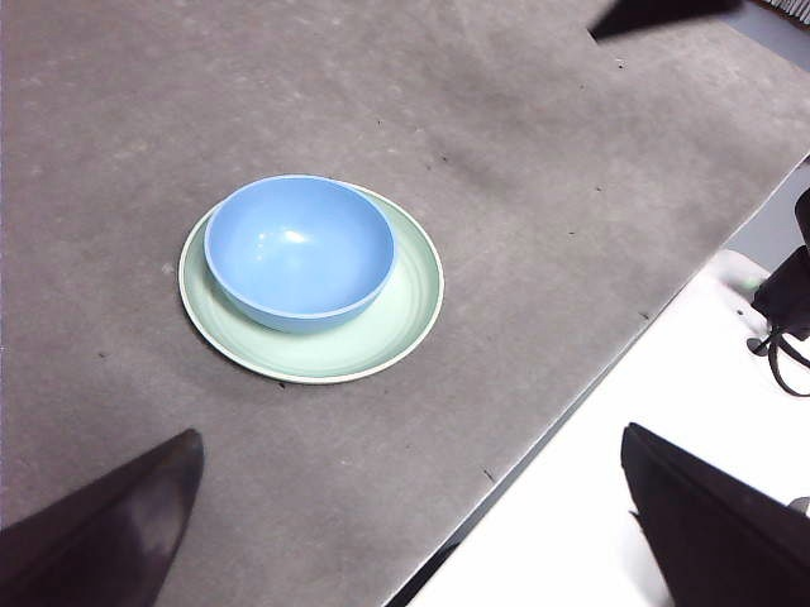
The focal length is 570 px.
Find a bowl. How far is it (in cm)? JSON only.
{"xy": [299, 251], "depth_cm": 47.3}
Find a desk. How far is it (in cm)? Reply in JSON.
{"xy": [570, 189], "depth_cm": 59.8}
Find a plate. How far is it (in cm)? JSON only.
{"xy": [405, 304], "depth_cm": 46.0}
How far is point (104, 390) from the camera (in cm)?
38.4
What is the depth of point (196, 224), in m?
0.483
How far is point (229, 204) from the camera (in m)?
0.426
